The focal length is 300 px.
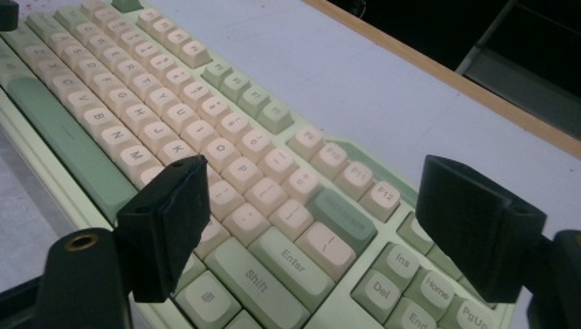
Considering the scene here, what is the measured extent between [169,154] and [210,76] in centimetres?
7.4

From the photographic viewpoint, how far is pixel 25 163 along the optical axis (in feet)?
0.567

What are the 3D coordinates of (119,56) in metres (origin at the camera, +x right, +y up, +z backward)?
(-0.118, 0.075, -0.206)

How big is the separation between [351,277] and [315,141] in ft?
0.263

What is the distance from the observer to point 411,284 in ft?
0.475

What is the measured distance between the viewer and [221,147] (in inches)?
6.79

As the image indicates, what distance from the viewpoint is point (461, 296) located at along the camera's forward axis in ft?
0.465

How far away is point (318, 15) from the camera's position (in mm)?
410

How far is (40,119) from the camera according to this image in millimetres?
162

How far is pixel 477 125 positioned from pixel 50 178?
362 mm

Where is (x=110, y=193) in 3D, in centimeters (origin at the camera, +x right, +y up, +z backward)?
(-8.6, -1.4, -14.2)

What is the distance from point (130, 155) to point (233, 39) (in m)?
0.209

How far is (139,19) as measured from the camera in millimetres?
238

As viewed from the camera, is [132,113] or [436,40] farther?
[436,40]

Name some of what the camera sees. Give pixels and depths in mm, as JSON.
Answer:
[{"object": "keyboard", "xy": [206, 137], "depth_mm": 175}]

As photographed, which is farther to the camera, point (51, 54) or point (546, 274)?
point (51, 54)

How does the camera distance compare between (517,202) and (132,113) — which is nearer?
(517,202)

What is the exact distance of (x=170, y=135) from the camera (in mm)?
172
